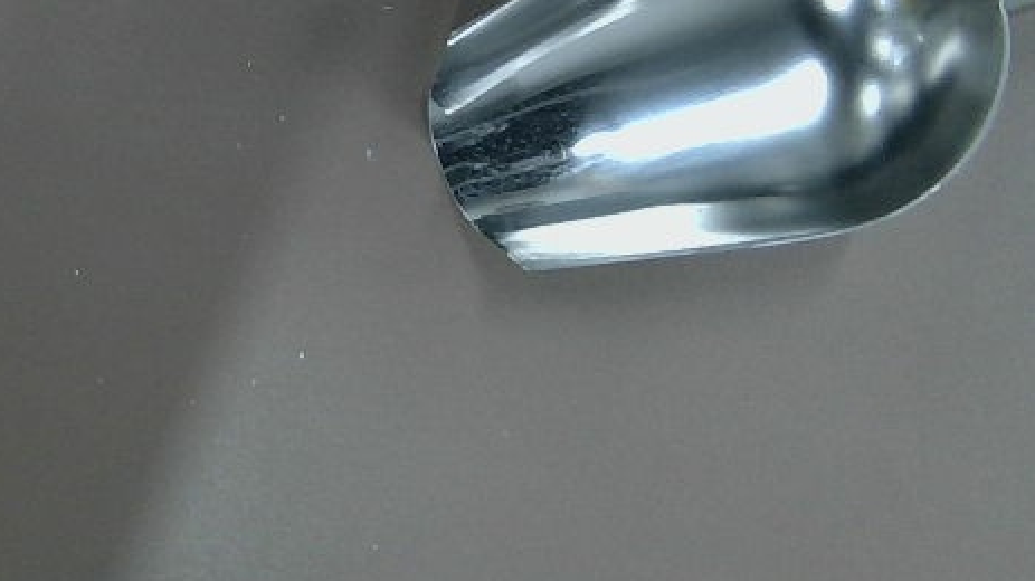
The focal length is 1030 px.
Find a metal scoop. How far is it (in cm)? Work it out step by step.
Position in the image: (770, 65)
Opposite edges: (429, 105), (1007, 23)
Size in the image = √((1007 - 429)² + (105 - 23)²) = 584 px
True size ≈ 15.1 cm
Distance = focal length · true size / size in the image = 1030 · 15.1 / 584 = 26.6 cm
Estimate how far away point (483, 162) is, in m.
0.29
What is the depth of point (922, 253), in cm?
30.0
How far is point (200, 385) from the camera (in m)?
0.30
